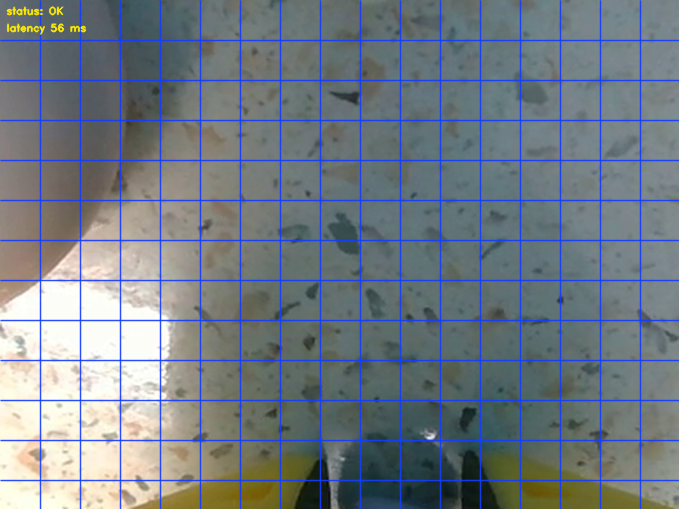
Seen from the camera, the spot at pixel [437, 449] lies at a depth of 9.2 cm.
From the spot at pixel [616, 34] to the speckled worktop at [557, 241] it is 2.4 cm.
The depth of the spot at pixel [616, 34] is 7.2 cm.
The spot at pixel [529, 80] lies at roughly 7.4 cm from the camera.
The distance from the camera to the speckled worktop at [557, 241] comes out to 8.1 cm.
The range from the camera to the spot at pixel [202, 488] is 7.9 cm.
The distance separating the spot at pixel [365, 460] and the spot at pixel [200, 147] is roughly 4.6 cm.
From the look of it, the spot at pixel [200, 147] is 7.9 cm from the camera.
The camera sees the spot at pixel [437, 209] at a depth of 8.0 cm.
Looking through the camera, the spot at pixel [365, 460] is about 9.3 cm away.
